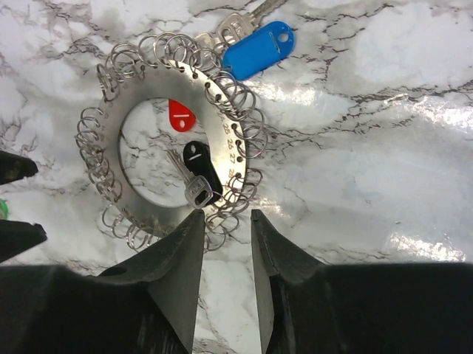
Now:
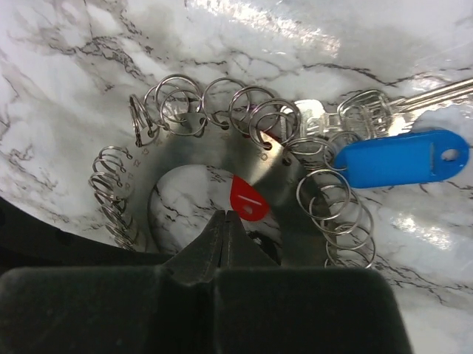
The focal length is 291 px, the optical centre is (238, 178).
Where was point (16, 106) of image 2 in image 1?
[25, 109]
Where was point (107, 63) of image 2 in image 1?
[83, 55]
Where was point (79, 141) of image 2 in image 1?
[68, 119]
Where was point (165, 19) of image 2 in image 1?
[114, 15]
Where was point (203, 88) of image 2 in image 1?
[141, 50]
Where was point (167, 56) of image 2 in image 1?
[118, 38]
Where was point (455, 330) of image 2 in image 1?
[336, 167]
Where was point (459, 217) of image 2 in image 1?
[306, 78]
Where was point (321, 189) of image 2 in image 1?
[222, 90]
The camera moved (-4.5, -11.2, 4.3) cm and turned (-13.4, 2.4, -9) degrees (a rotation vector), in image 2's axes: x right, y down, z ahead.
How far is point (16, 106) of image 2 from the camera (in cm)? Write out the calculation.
In image 1: (25, 109)
Lens distortion: small
Corrected for the turn = (25, 109) rotated by (13.4, -2.4, 9) degrees = (3, -12)
Disparity in y = -12 - 106 = -118 px
Pixels from centre = -12 - 178 = -190 px
Depth = (focal length * move down - pixels from centre * move ahead) / disparity = (291 * (-11.2) - (-190) * 4.3) / (-118) = (-3259.2 - (-817)) / (-118) = -2442.2 / (-118) = 20.7 cm
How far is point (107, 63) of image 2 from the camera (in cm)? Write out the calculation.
In image 1: (83, 55)
Lens distortion: small
Corrected for the turn = (83, 55) rotated by (13.4, -2.4, 9) degrees = (72, -70)
Disparity in y = -70 - 63 = -133 px
Pixels from centre = -70 - 178 = -248 px
Depth = (focal length * move down - pixels from centre * move ahead) / disparity = (291 * (-11.2) - (-248) * 4.3) / (-133) = (-3259.2 - (-1066.4)) / (-133) = -2192.8 / (-133) = 16.5 cm
